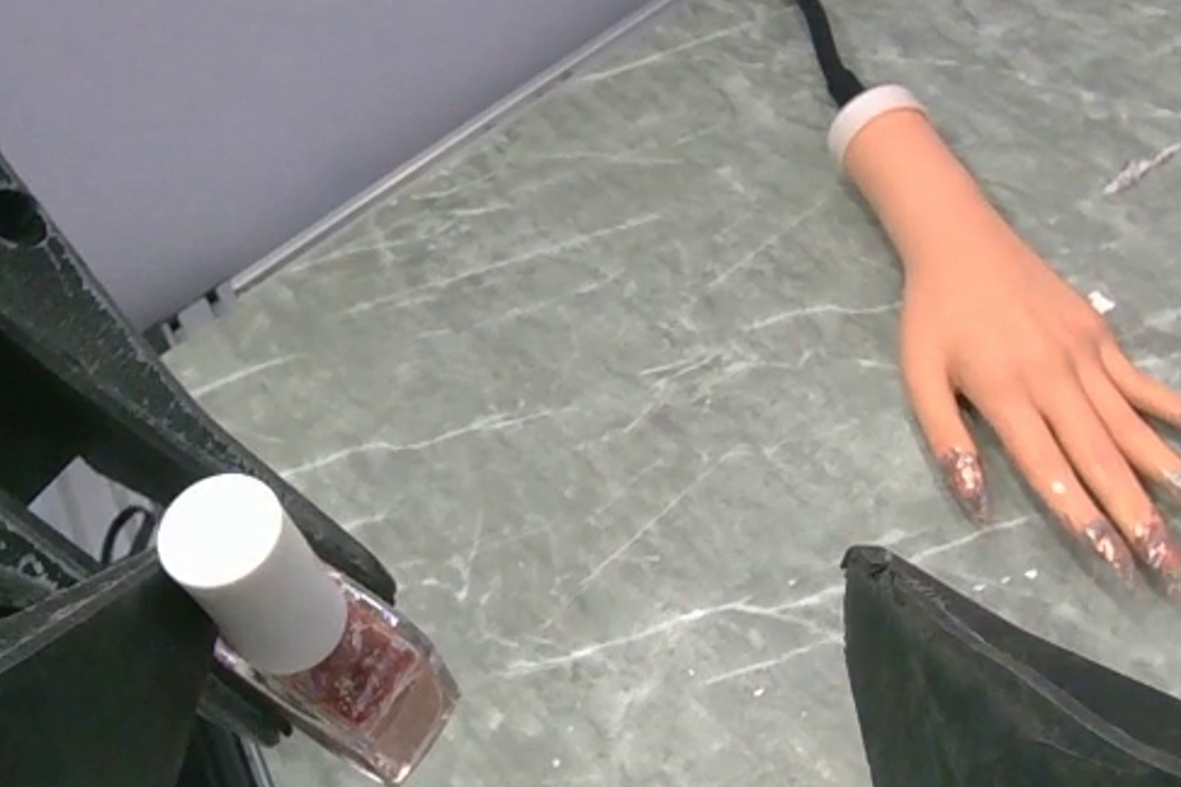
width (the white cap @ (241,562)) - 1.5 centimeters
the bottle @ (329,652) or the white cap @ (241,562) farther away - the bottle
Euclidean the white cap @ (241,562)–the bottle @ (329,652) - 3.0 centimeters
